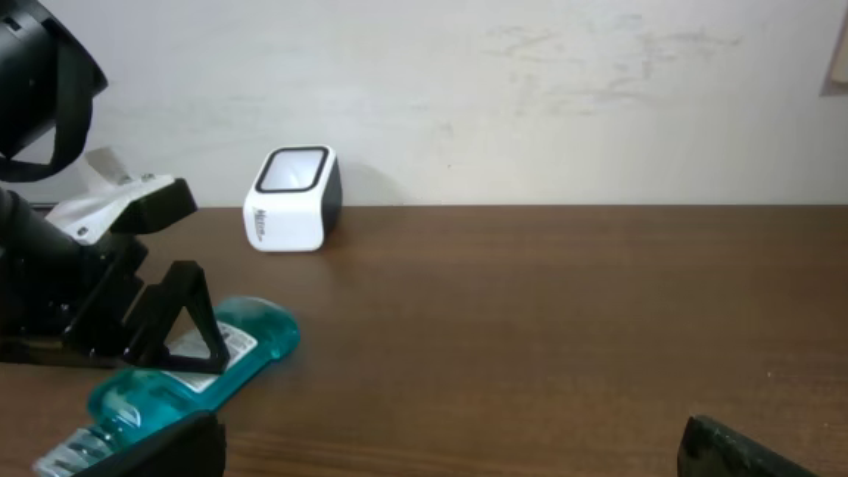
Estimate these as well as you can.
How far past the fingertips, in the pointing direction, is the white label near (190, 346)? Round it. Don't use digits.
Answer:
Twenty centimetres.
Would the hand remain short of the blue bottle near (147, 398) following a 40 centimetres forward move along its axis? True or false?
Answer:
False.
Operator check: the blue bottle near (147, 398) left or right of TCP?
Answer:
Left.
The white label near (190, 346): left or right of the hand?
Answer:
Left.
